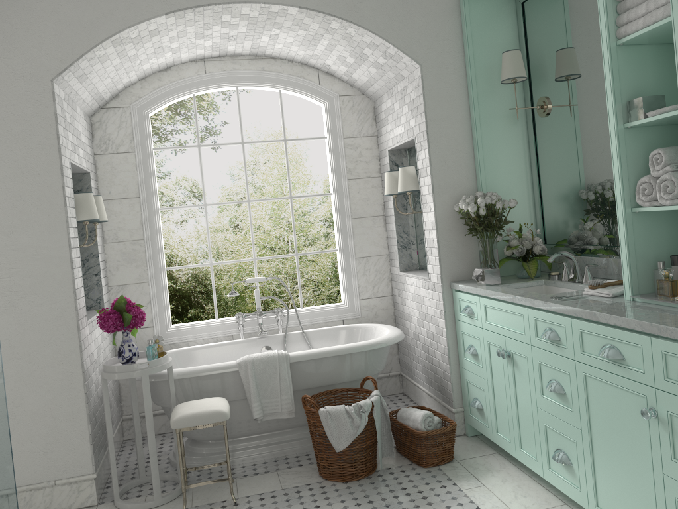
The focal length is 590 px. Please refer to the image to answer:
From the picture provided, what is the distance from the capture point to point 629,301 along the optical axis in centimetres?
287

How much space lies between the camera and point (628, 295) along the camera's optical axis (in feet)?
9.53

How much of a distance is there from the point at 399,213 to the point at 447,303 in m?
1.16

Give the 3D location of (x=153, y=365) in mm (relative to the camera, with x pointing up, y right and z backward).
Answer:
(-862, -1181, -3732)

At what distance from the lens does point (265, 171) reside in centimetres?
1033

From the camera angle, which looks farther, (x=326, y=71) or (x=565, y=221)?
(x=326, y=71)

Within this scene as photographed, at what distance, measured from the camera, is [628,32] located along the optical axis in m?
2.79

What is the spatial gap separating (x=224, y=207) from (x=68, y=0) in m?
6.50

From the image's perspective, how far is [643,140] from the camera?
2906 millimetres

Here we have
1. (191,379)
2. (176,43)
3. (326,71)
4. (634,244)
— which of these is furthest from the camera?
(326,71)

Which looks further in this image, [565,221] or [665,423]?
[565,221]

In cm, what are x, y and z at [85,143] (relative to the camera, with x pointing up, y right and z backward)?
(68, -199, -462)

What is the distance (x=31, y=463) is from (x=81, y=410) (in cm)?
43

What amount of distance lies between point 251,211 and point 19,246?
6609 mm

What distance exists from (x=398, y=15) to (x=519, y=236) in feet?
5.95

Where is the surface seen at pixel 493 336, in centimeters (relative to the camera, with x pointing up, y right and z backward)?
(-68, 99, -375)

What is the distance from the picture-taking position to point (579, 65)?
3.77 m

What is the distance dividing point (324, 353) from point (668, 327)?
8.01 feet

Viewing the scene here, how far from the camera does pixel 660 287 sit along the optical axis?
12860 mm

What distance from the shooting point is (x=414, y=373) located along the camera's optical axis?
16.8 ft

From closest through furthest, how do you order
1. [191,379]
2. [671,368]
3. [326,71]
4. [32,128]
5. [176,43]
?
1. [671,368]
2. [32,128]
3. [191,379]
4. [176,43]
5. [326,71]

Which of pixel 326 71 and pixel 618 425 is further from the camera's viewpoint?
pixel 326 71

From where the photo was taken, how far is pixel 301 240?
10469 mm
